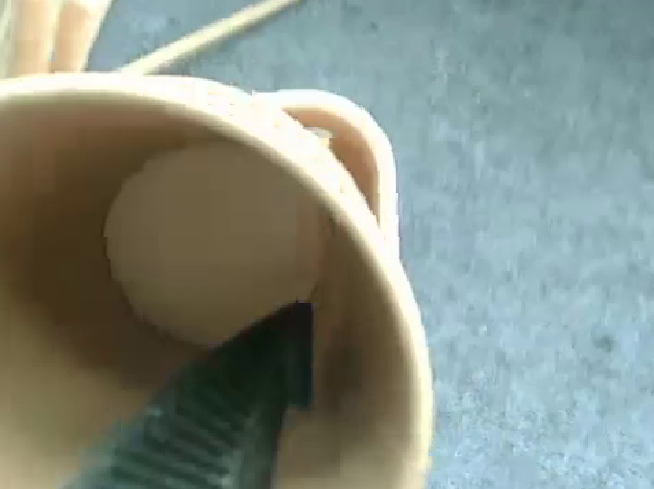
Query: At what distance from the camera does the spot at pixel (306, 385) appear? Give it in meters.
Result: About 0.123m.
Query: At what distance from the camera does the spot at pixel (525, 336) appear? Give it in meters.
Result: About 0.295m.
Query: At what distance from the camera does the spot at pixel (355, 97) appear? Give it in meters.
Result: About 0.295m.
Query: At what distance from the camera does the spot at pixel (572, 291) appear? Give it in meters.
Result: About 0.295m.
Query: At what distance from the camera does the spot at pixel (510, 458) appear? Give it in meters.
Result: About 0.294m.
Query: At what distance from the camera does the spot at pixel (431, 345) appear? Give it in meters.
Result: About 0.295m.
